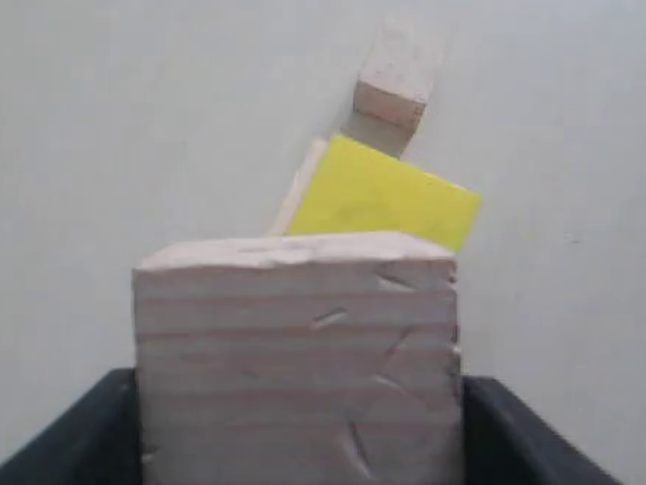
Estimate depth: the point at [387, 271]. Give it in cm.
Answer:
10.8 cm.
Is the point at [12, 302] less than 81 cm from the camera? Answer yes or no.
Answer:
yes
What's the distance to the point at [177, 87] from the camera position, in cm?
Answer:
Roughly 41.6 cm.
Find the distance between the point at [336, 371] and the camera. Give it in cm.
Answer:
Estimated at 10.8 cm.
Find the distance between the point at [56, 150] and the camera. Give it in cm.
Answer:
It's roughly 40.6 cm from the lens.
Quick one: the point at [158, 283] nearer the lens than the point at [321, 52]? Answer yes or no.
Answer:
yes
